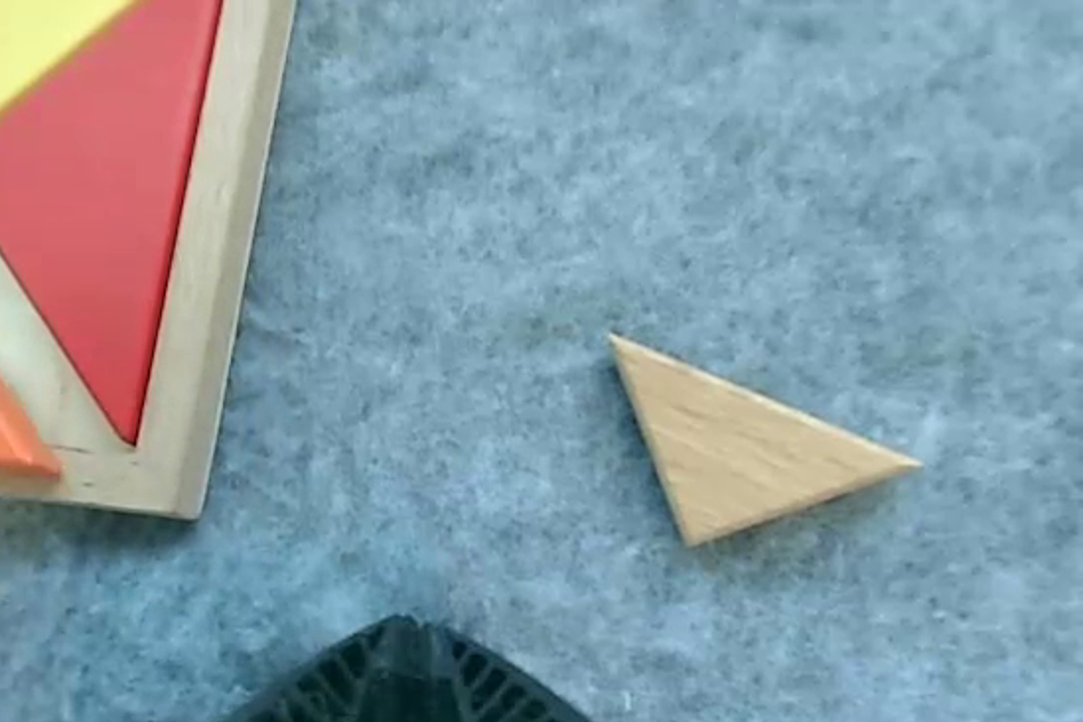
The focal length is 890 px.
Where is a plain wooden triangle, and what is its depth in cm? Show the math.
Position in the image: (746, 446)
Edge pixels: (705, 542), (766, 396)
Apparent size = √((766 - 705)² + (542 - 396)²) = 158 px
Physical size ≈ 2.3 cm
Distance = focal length · physical size / apparent size = 890 · 2.3 / 158 = 13.0 cm
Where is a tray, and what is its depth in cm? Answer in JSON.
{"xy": [235, 255], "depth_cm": 15.3}
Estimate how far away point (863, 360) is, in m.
0.134
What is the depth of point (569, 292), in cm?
14.4
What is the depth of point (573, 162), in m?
0.148
